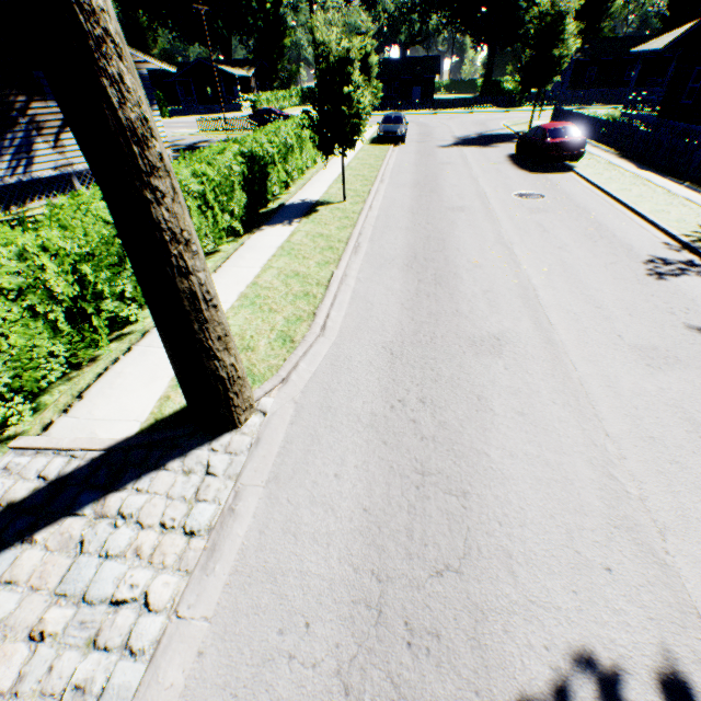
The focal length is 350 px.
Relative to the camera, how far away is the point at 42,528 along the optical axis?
390 cm

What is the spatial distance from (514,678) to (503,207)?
1299 cm

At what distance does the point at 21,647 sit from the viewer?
10.1 ft

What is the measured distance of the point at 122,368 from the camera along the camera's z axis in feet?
19.6

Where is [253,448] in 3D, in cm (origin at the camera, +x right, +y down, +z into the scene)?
(-129, 131, 468)

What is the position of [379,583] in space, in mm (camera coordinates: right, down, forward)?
(281, 2250, 3389)

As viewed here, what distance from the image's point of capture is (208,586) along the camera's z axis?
3.40 m

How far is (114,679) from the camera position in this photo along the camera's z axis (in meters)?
2.90

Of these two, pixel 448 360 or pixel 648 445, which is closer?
pixel 648 445

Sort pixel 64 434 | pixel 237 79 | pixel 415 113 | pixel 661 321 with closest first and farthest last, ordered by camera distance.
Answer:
1. pixel 64 434
2. pixel 661 321
3. pixel 415 113
4. pixel 237 79

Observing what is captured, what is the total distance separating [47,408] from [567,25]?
33959 millimetres

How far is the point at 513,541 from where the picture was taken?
3.65 m

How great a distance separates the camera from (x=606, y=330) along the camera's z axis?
649cm

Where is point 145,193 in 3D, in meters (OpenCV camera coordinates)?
(-1.85, -1.41, 3.15)

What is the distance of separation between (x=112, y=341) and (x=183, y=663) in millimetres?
5775

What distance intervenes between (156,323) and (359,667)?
383 cm

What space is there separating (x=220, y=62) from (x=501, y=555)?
237ft

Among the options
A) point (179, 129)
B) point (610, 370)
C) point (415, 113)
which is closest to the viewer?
point (610, 370)

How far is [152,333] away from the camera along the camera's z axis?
268 inches

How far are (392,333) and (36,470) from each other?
5639mm

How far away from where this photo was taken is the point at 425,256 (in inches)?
369

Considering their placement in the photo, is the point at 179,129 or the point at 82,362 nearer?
the point at 82,362

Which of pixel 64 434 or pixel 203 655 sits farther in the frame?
pixel 64 434
